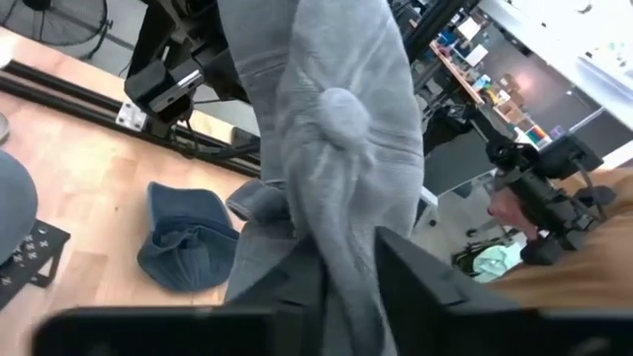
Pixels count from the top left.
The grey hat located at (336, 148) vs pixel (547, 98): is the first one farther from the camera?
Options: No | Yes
No
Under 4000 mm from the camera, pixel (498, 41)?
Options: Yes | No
No
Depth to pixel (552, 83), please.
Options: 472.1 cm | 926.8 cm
472.1 cm
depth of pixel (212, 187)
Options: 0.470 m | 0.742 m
0.742 m
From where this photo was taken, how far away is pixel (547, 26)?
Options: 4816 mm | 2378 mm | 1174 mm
4816 mm
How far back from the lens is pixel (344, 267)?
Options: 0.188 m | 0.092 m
0.092 m
